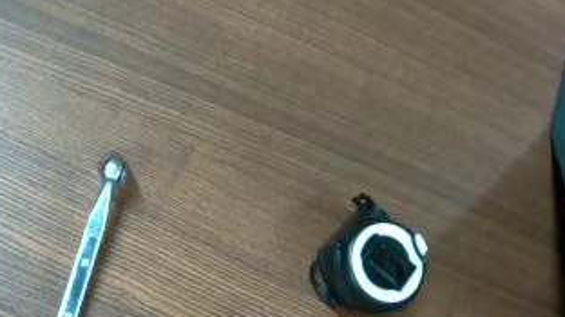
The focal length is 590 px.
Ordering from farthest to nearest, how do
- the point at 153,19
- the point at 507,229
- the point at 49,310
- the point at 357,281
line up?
the point at 507,229, the point at 153,19, the point at 357,281, the point at 49,310

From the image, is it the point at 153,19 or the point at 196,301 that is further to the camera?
the point at 153,19

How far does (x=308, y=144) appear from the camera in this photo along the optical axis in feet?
1.258

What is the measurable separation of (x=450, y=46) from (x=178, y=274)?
0.849ft

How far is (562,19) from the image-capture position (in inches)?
19.27

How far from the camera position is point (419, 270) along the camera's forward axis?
34.5 cm

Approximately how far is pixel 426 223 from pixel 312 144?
3.60 inches

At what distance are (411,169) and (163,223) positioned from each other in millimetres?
171

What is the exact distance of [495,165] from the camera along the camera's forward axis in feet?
1.406

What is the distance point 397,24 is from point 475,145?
0.102 meters

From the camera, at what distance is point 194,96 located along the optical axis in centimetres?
36.4

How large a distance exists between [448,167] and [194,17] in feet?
0.651

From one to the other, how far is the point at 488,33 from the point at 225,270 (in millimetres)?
272

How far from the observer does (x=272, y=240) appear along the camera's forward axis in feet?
1.172

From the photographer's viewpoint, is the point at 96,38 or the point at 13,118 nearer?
the point at 13,118

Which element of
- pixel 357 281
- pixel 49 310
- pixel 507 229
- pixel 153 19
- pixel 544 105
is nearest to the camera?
pixel 49 310

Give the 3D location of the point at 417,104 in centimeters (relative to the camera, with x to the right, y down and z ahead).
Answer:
(9.2, -3.8, 42.1)

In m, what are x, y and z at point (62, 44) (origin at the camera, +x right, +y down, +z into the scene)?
(-0.134, -0.069, 0.344)

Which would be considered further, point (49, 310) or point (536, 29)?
point (536, 29)

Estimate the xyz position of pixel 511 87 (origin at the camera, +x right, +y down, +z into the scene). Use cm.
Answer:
(16.6, -5.2, 45.3)

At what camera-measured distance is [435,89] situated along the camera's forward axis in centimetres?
42.9

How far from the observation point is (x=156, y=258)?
33.1 cm

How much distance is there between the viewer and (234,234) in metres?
0.350
